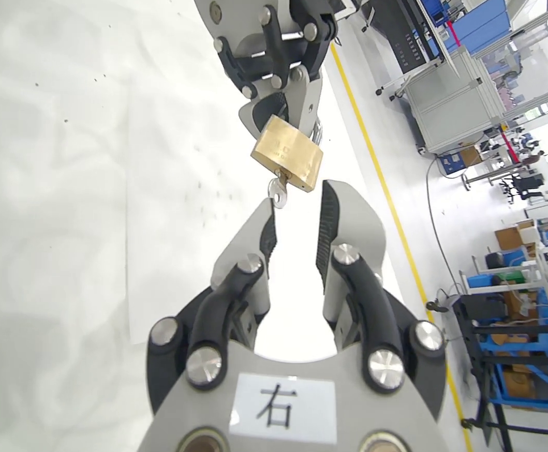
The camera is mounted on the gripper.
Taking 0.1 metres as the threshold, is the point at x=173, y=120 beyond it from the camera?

Yep.

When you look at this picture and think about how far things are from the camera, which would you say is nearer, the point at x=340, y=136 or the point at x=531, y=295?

point at x=340, y=136

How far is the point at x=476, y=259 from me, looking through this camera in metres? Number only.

2.9

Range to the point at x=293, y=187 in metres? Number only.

0.4

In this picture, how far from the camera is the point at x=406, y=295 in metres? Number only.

1.8

